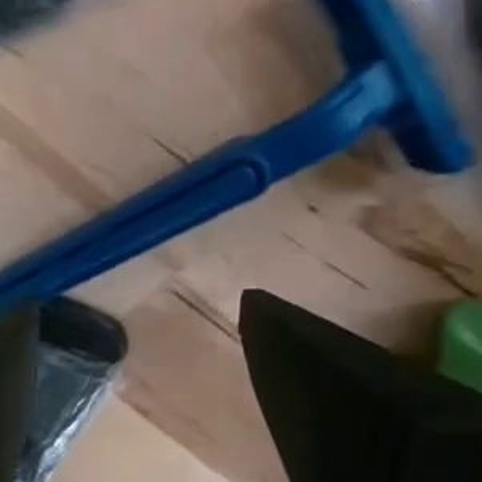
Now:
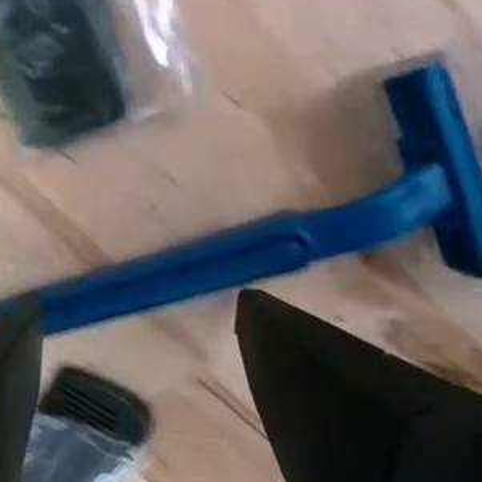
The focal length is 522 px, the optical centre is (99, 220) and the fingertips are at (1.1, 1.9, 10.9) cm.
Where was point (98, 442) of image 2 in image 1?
[72, 365]
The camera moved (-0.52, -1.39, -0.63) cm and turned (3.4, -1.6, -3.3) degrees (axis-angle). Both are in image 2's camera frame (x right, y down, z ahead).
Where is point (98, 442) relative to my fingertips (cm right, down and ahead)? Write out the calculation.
Match in image 1: (72, 365)
Lens distortion: small
With the camera's turn undone = (72, 365) rotated by (-3.4, 1.6, 3.3) degrees = (77, 397)
Shift in y = 397 - 442 = -45 px
Pixels from centre = 397 - 220 = 177 px
Depth = (focal length * move down - pixels from centre * move ahead) / shift = (522 * (-1.39) - 177 * (-0.63)) / (-45) = (-725.58 - (-111.51)) / (-45) = -614.07 / (-45) = 13.6 cm
Right of the camera = (x - centre x) * depth / focal length = (98 - 99) * 13.6 / 522 = 0.0 cm
Down from the camera = (y - centre y) * depth / focal length = (442 - 220) * 13.6 / 522 = 5.8 cm
Offset = (right, down, depth) - fingertips = (0.0, 5.8, 13.6) - (1.1, 1.9, 10.9) = (-1.1, 3.9, 2.7) cm
Between the fingers? no
